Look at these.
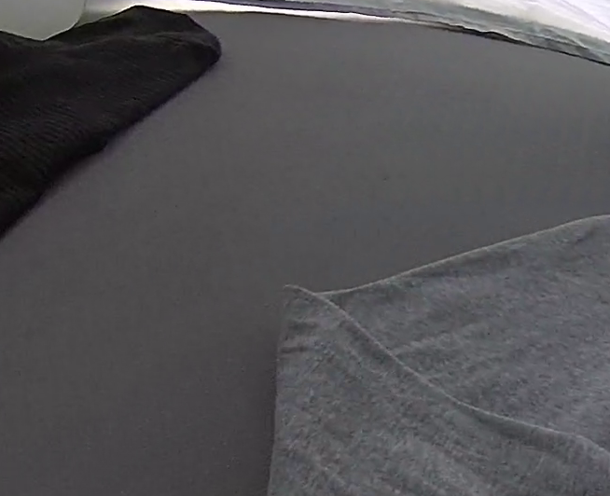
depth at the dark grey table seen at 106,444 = 10.3 in
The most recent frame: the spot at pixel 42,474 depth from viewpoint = 9.8 in
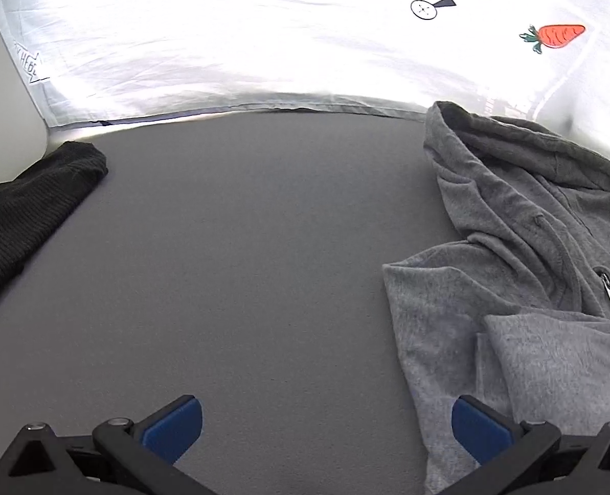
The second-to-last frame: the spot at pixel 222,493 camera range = 9.5 in
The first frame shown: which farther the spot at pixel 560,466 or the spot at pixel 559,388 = the spot at pixel 559,388
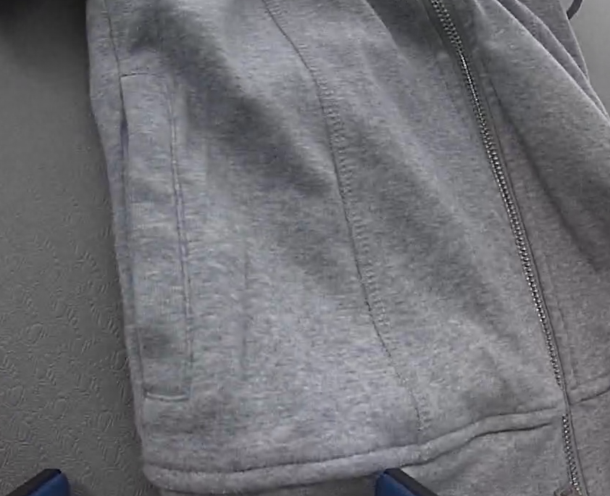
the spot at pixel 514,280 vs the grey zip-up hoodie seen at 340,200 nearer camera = the grey zip-up hoodie seen at 340,200
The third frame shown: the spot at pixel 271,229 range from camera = 6.7 in
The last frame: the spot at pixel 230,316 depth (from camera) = 5.9 in
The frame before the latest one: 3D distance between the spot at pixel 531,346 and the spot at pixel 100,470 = 7.7 in
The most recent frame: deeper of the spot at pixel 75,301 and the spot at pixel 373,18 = the spot at pixel 373,18
